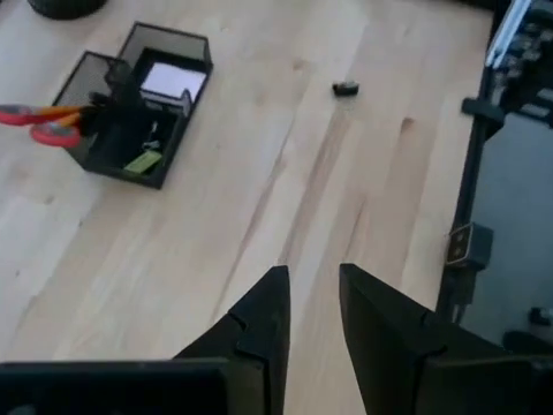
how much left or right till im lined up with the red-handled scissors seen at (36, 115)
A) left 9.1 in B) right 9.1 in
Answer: A) left 9.1 in
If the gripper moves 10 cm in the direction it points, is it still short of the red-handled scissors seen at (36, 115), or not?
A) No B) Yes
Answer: B) Yes
